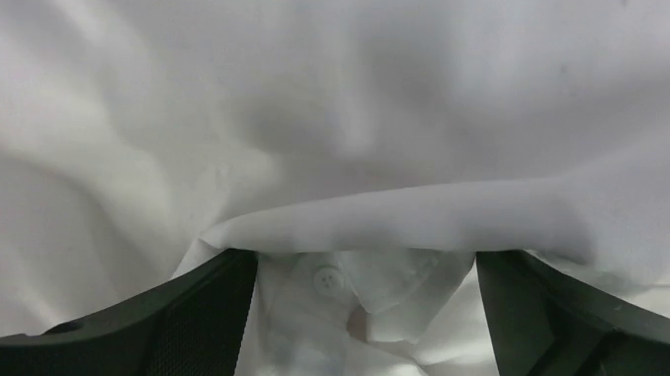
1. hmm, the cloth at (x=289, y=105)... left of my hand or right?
left
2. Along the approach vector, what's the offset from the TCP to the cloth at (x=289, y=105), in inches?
0.6
